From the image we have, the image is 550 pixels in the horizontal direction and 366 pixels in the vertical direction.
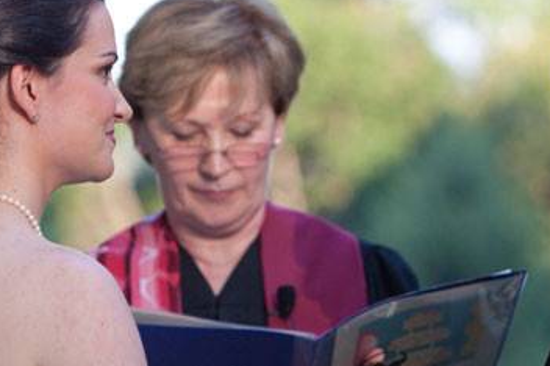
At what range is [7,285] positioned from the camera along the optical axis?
9.56ft

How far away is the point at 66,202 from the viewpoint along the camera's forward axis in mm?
16542

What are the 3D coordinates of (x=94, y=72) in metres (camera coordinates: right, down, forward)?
(-0.35, -0.22, 3.15)

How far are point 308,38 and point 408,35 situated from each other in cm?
114

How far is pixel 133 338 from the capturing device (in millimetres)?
2932

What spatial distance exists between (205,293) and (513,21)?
1386 centimetres

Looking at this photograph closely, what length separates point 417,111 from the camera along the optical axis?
17.3 m

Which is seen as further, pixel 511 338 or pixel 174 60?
pixel 511 338

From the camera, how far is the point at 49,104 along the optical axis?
3.09 meters

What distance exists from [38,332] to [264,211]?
188cm

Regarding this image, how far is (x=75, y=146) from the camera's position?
312 cm

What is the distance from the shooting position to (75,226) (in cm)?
1639

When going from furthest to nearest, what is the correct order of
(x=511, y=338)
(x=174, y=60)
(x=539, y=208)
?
1. (x=539, y=208)
2. (x=511, y=338)
3. (x=174, y=60)

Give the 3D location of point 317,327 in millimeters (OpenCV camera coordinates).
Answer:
(122, 410, 4538)

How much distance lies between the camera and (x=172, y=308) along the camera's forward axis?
4532 millimetres

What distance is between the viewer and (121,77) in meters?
4.56

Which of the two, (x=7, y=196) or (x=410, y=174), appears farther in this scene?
(x=410, y=174)

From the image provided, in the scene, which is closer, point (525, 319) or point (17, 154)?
point (17, 154)

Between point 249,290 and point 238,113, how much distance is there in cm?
52

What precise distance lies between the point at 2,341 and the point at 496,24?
15.5 metres

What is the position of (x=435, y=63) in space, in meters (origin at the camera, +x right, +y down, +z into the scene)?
(1.76, -1.31, 17.65)

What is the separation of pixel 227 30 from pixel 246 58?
97 mm

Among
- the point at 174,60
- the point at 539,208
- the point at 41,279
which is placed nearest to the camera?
the point at 41,279
